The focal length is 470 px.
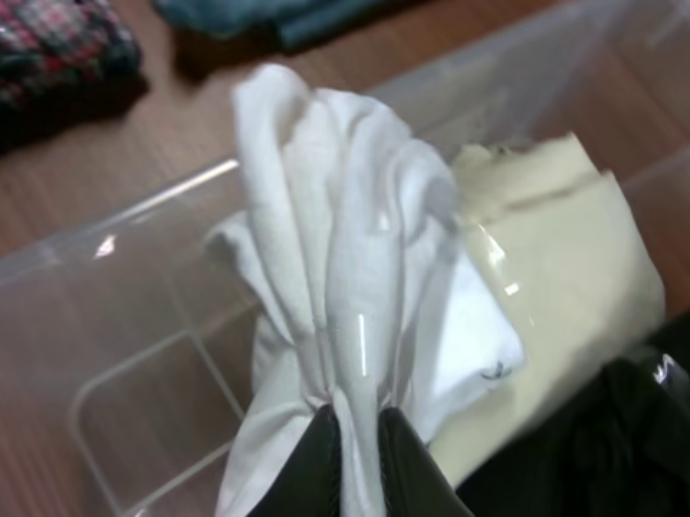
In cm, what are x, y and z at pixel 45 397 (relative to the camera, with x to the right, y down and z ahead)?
(-15.8, 7.3, 25.3)

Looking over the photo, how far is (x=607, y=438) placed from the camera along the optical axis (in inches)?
8.05

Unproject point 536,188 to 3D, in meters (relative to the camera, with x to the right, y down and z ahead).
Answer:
(0.112, -0.040, 0.264)

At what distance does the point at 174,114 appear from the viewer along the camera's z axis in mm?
318

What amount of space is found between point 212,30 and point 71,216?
0.148m

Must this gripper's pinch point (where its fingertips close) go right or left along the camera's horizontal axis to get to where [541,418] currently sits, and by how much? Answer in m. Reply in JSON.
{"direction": "right", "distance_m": 0.091}

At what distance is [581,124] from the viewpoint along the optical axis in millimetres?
374

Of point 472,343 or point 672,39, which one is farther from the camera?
point 672,39

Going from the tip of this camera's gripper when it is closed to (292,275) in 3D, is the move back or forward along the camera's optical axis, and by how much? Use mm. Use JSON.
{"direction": "forward", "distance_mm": 27}

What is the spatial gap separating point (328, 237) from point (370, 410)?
0.156 feet

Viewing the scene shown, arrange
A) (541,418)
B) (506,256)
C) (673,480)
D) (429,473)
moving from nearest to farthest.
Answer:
(429,473)
(673,480)
(541,418)
(506,256)

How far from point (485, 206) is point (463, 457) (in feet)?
0.436

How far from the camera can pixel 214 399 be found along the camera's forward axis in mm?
265

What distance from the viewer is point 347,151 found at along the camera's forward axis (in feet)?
0.438

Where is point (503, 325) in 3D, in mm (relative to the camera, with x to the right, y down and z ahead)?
(73, 31, 211)

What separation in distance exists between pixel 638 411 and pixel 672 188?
0.250 metres

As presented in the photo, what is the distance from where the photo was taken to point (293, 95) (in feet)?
0.476

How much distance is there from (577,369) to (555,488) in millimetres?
58

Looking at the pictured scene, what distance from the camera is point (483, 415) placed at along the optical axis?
217 millimetres

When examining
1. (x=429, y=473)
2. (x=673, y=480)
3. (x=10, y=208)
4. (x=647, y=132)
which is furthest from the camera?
(x=647, y=132)

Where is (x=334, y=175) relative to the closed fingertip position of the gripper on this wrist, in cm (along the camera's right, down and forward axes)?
(-0.8, -5.8, 3.6)

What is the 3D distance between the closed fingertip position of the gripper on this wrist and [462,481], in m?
0.147

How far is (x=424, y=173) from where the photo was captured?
140mm

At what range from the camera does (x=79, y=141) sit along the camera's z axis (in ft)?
0.988

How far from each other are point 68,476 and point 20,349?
7.2 cm

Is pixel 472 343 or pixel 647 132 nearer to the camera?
pixel 472 343

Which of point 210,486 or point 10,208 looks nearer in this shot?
point 210,486
